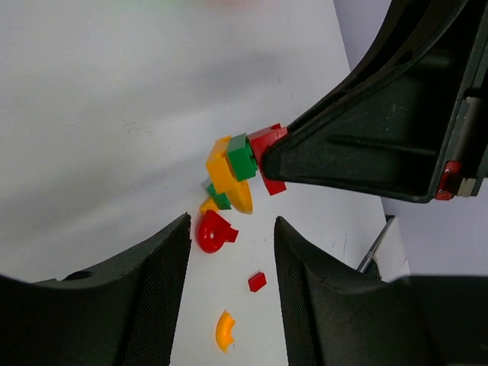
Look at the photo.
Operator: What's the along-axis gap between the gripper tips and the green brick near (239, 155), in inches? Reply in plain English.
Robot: The gripper's remaining advance to be level with the green brick near (239, 155) is 0.8 in.
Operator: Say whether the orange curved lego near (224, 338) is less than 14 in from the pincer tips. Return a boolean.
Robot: True
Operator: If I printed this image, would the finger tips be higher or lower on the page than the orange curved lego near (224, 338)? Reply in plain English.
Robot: In the image, the finger tips appear higher than the orange curved lego near (224, 338).
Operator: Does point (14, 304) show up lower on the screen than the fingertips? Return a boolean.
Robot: True.
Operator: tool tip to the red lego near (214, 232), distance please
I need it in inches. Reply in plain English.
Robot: The straight-line distance between the gripper tips and the red lego near (214, 232) is 7.7 in.
